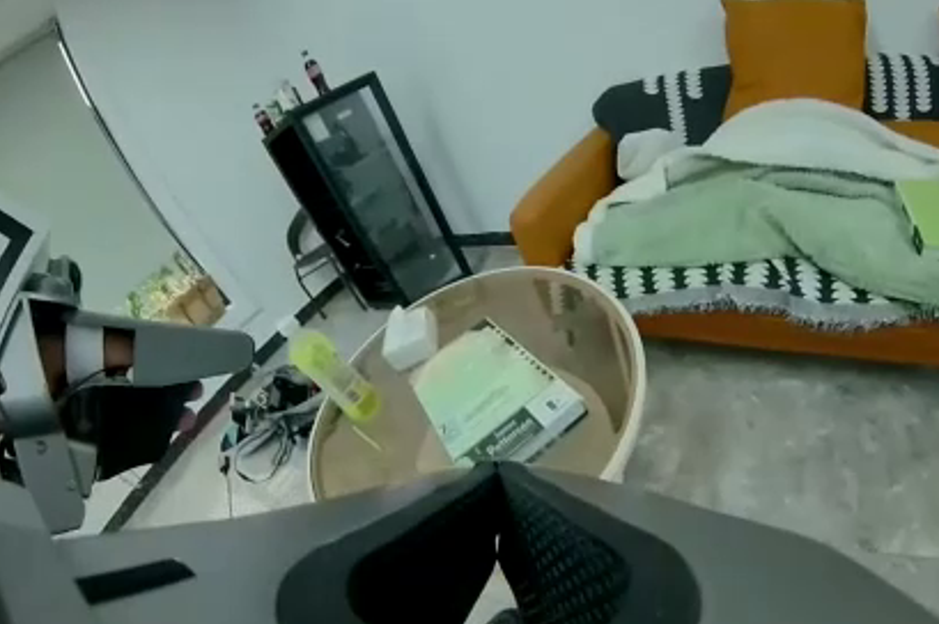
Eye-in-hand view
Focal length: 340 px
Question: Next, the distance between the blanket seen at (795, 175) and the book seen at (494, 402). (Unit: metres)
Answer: 0.813 meters.

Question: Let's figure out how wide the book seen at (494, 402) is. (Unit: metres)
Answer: 0.167 meters.

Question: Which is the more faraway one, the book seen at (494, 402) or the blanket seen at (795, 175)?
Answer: The blanket.

